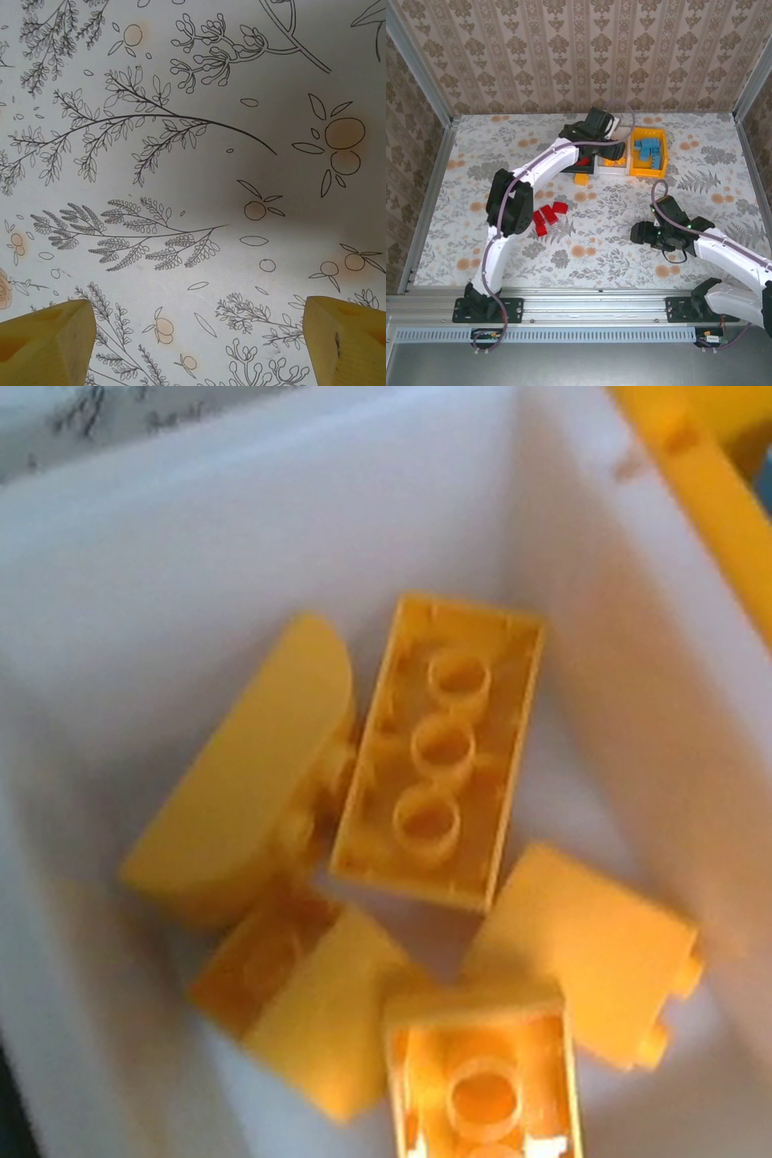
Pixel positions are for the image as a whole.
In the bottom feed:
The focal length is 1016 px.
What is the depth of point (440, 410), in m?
0.173
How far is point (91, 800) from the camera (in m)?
0.203
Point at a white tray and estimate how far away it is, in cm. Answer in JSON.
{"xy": [201, 551], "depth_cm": 17.8}
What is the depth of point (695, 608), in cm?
15.7
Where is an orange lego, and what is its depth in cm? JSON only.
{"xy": [487, 1138], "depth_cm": 17.4}
